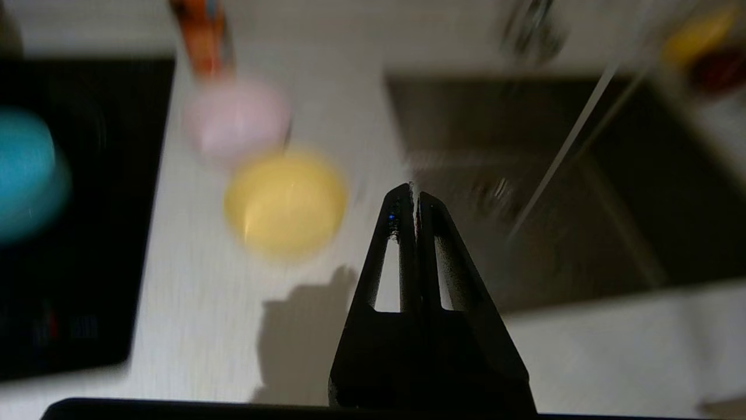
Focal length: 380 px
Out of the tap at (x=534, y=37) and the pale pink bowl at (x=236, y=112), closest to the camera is the pale pink bowl.
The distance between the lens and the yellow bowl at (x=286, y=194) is 16.3 inches.
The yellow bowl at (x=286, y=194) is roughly 4.6 inches across.
